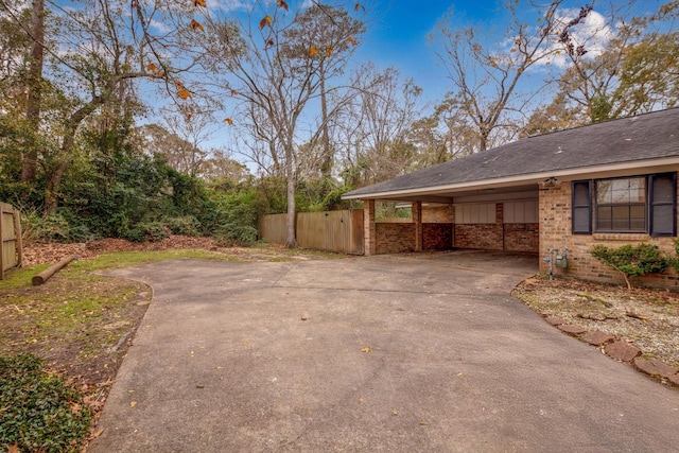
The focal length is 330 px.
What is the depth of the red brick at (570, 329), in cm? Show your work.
Edge pixels: (557, 326), (585, 332)
Real size: about 34.0 cm
Size in the image = sqrt((585 - 557)^2 + (332 - 326)^2) = 29 px
Depth = focal length * real size / size in the image = 330 * 34.0 / 29 = 386.9 cm
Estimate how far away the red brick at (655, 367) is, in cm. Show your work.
Edge pixels: (633, 360), (677, 372)
Real size: about 39.7 cm
Size in the image = sqrt((677 - 633)^2 + (372 - 360)^2) = 46 px
Depth = focal length * real size / size in the image = 330 * 39.7 / 46 = 284.8 cm
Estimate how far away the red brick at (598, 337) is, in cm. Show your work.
Edge pixels: (583, 335), (611, 341)
Real size: about 31.6 cm
Size in the image = sqrt((611 - 583)^2 + (341 - 335)^2) = 29 px
Depth = focal length * real size / size in the image = 330 * 31.6 / 29 = 359.6 cm
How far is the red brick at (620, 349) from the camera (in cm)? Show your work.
Edge pixels: (605, 346), (639, 355)
Real size: about 35.1 cm
Size in the image = sqrt((639 - 605)^2 + (355 - 346)^2) = 35 px
Depth = focal length * real size / size in the image = 330 * 35.1 / 35 = 330.9 cm
